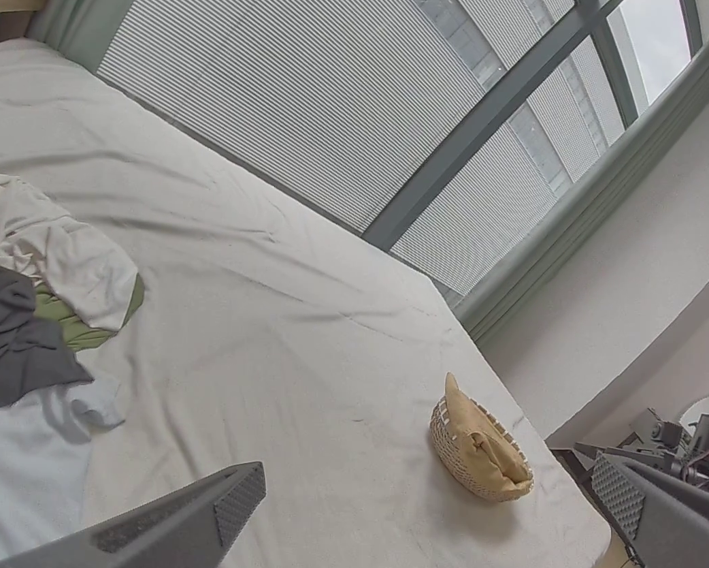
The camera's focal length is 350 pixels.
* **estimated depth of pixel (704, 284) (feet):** 4
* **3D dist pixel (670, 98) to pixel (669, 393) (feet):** 7
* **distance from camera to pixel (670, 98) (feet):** 5
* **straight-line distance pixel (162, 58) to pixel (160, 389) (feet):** 4
